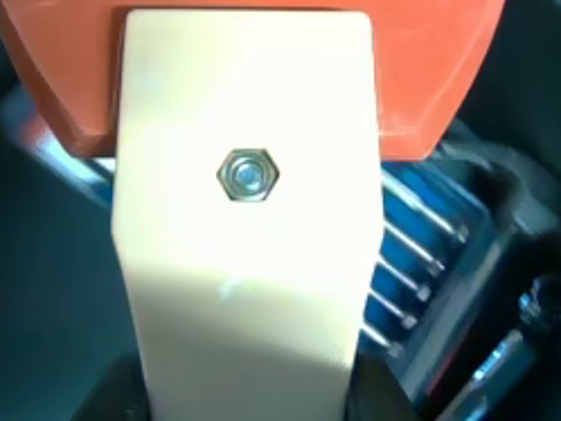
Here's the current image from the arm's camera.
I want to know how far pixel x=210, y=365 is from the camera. ~8.8 cm
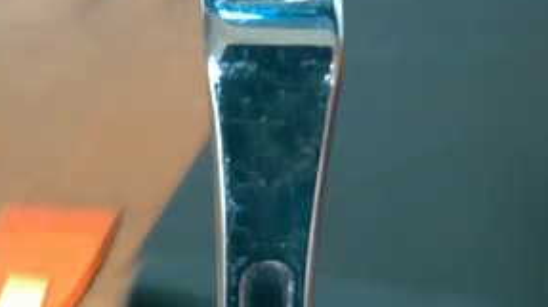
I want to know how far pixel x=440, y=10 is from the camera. ~37.6 cm
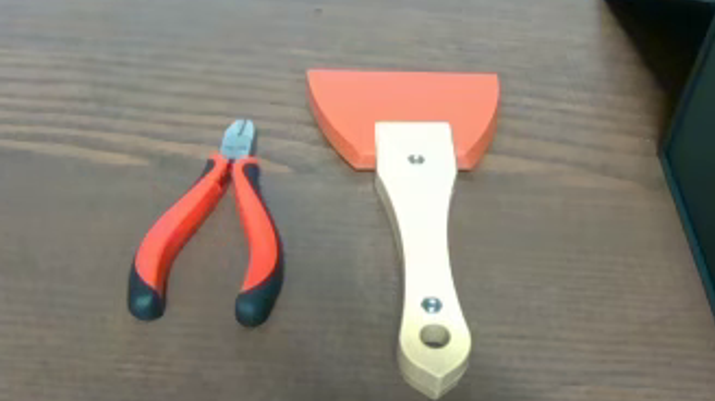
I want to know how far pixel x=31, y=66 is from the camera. ~37.0 cm
